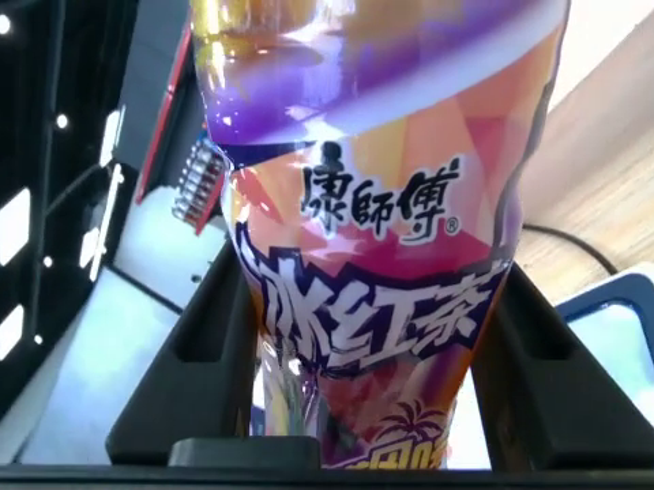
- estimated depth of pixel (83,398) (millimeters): 751
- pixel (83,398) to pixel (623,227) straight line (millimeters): 804
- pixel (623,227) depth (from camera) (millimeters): 331
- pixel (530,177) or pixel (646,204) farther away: pixel (530,177)
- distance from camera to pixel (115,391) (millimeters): 728
